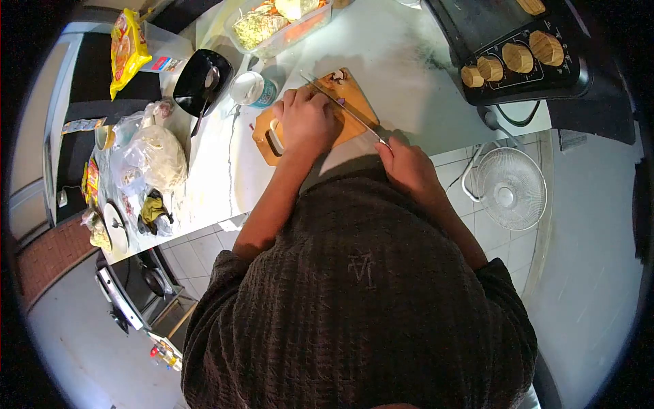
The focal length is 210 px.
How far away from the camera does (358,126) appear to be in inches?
14.50

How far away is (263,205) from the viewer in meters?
0.329

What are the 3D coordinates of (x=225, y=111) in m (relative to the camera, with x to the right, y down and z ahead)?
(-0.235, -0.223, 0.389)

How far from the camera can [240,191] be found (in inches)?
17.46

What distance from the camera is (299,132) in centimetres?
29.3

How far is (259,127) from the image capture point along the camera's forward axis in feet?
1.274

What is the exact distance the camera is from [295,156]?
305 mm

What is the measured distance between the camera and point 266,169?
41.0 cm

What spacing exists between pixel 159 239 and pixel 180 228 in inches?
6.09

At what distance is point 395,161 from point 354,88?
0.531 ft

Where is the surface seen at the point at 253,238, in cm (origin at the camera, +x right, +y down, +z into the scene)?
(-12.5, 4.5, 32.4)

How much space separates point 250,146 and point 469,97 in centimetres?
48.3

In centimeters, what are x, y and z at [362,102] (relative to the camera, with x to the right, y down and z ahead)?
(6.0, -20.3, 35.2)

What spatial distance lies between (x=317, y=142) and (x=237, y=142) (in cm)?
22.0

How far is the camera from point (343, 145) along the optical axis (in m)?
0.403

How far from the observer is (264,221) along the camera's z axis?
0.325 m
